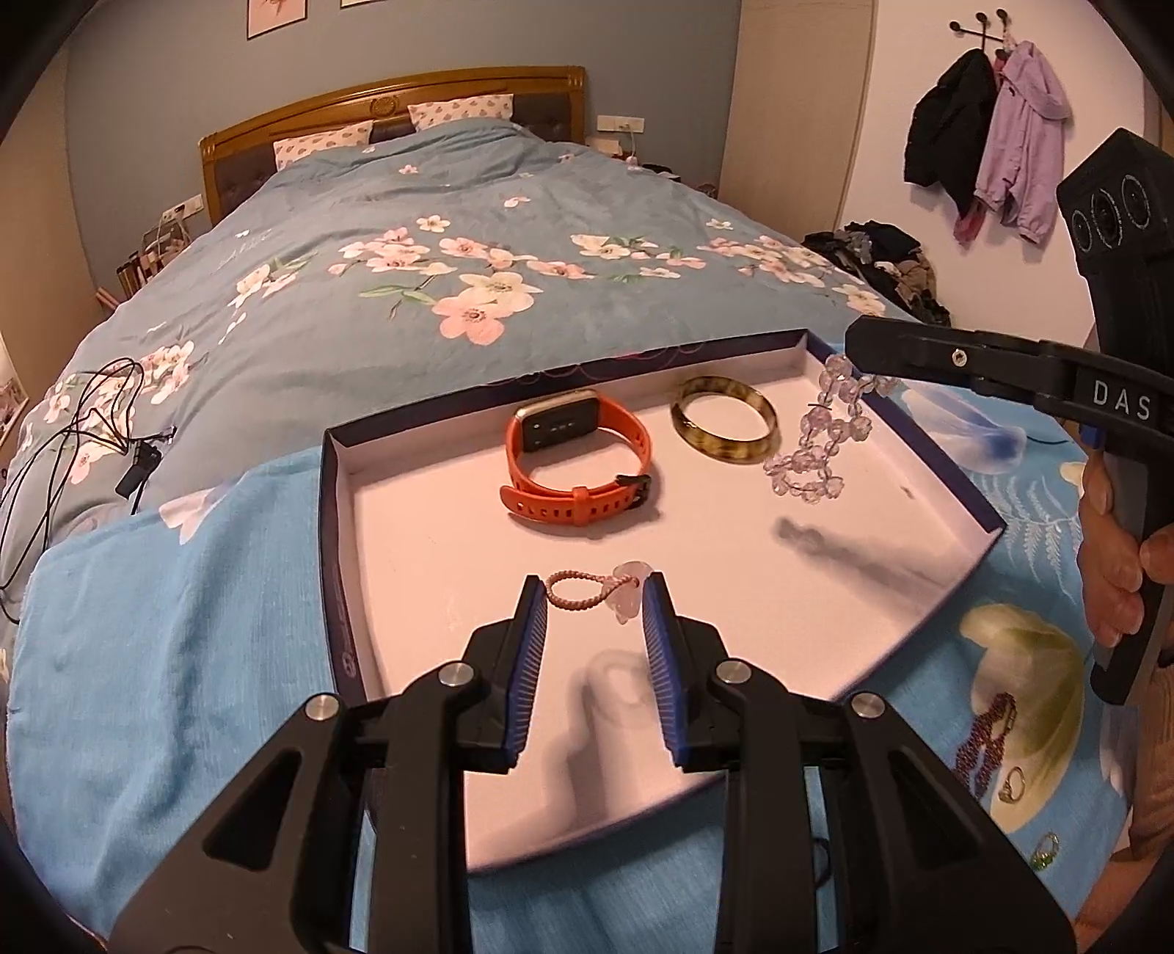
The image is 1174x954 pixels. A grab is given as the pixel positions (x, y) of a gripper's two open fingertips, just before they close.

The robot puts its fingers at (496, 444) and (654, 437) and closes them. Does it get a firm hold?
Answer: Yes

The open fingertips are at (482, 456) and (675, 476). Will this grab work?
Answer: Yes

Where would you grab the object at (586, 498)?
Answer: [[486, 459], [671, 470]]

